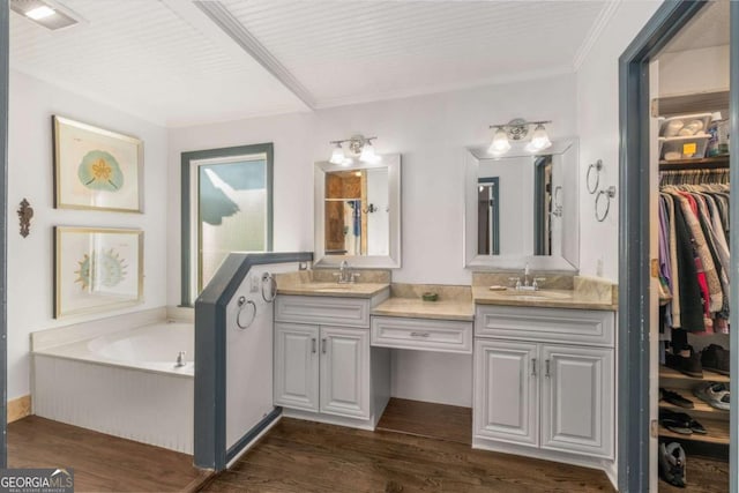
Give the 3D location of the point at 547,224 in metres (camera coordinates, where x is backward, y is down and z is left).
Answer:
(-2.36, -0.16, -1.28)

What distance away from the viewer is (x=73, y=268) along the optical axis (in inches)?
98.7

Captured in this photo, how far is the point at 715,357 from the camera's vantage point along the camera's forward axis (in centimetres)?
198

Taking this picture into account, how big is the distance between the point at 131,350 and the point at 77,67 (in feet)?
7.05

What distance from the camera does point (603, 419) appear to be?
1.73 metres

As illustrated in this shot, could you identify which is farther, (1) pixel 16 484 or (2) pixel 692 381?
(2) pixel 692 381

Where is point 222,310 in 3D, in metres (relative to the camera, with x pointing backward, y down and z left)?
(-1.79, 0.34, 0.80)

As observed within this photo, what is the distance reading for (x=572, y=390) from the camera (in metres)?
1.78

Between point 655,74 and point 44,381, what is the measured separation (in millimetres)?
4076

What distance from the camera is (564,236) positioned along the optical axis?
2311 mm

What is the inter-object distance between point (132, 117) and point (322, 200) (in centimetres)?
191

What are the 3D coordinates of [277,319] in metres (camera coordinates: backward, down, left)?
(-2.30, 0.51, 0.64)

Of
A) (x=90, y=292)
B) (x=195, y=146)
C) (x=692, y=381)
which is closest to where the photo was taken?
(x=692, y=381)

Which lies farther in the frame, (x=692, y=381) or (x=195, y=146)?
(x=195, y=146)

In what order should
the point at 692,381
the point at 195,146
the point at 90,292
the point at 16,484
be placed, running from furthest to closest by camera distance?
the point at 195,146 → the point at 90,292 → the point at 692,381 → the point at 16,484

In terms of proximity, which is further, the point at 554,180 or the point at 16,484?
the point at 554,180

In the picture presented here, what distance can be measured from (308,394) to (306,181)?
1.71 meters

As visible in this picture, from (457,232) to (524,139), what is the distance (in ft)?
2.69

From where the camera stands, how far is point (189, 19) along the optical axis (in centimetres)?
178

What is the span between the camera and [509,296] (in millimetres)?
2049

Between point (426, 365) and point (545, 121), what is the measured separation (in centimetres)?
200

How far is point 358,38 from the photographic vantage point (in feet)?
6.59

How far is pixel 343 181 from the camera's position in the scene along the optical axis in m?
2.80
